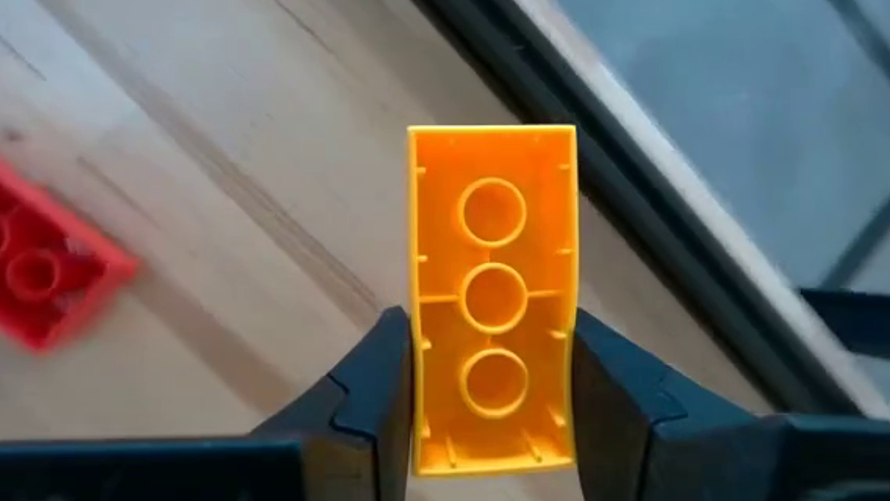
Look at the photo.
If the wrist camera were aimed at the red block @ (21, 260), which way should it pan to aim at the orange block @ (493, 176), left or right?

right

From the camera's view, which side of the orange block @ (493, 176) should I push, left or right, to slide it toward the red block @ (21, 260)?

right

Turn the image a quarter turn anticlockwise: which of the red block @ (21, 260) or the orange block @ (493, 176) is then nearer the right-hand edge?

the red block

